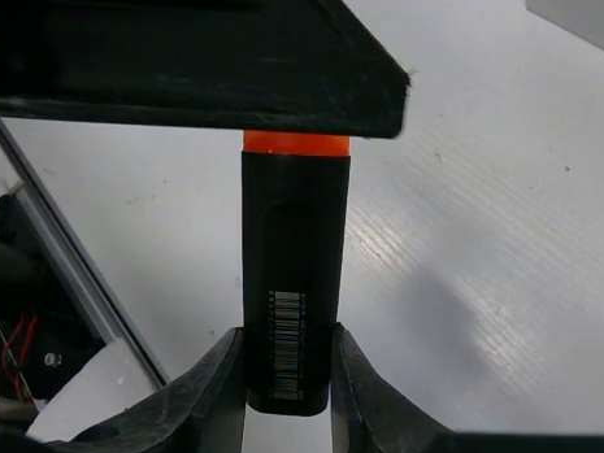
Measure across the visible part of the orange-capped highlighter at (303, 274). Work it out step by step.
Real size ≈ 2.5 cm
Edges: (243, 270), (339, 277)
Size in the image = sqrt((339 - 243)^2 + (277 - 270)^2) = 96 px
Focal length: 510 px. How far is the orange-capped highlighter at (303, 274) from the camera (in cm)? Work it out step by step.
Depth = focal length * real size / size in the image = 510 * 2.5 / 96 = 13.3 cm
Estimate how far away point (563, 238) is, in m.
0.290
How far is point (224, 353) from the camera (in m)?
0.120
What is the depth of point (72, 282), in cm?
41.6
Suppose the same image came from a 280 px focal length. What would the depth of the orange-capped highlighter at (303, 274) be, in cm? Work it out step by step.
Depth = focal length * real size / size in the image = 280 * 2.5 / 96 = 7.3 cm
